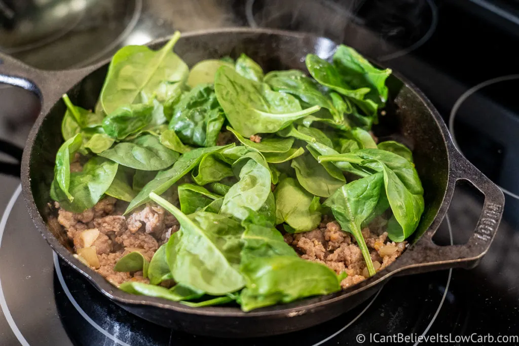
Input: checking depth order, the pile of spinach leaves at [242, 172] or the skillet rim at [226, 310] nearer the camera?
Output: the skillet rim
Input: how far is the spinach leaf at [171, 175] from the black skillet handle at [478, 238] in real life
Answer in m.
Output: 0.213 m
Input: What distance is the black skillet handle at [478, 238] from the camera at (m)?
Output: 0.411 m
